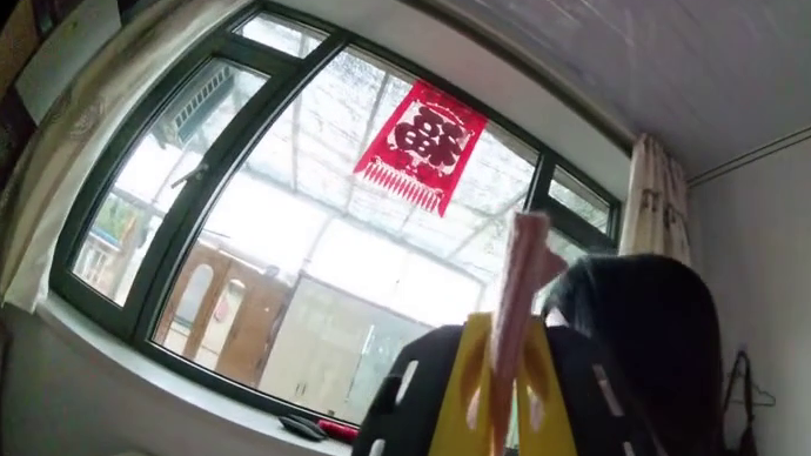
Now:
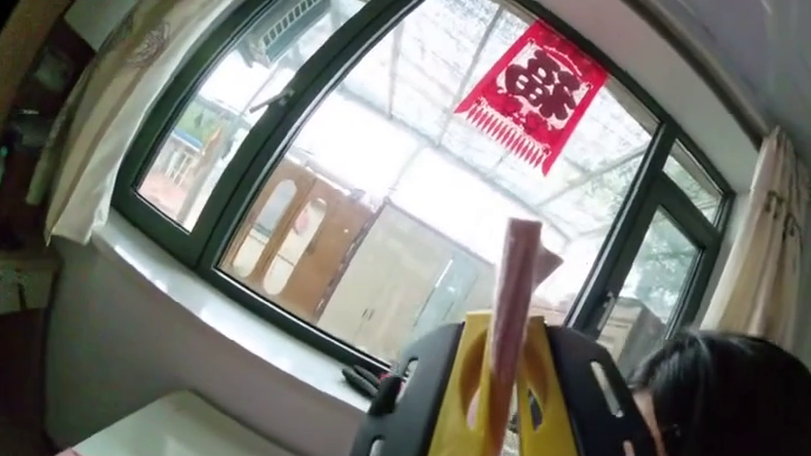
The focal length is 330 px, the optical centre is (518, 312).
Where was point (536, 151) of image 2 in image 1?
[430, 196]
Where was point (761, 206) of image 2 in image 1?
[638, 204]
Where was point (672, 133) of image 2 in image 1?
[552, 160]
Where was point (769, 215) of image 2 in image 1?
[648, 210]
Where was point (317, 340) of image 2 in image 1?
[256, 399]
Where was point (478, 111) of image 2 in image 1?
[374, 168]
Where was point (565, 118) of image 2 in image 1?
[453, 163]
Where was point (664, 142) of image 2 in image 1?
[545, 170]
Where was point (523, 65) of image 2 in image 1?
[410, 122]
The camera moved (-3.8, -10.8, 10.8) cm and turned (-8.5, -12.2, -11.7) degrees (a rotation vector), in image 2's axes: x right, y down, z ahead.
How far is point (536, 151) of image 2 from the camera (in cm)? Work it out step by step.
Match in image 1: (430, 196)
Lens distortion: too large to triangulate
Depth by eye ~ 123.9 cm
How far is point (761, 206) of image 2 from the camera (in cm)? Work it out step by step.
Match in image 1: (638, 204)
Lens distortion: too large to triangulate
Depth by eye ~ 111.9 cm
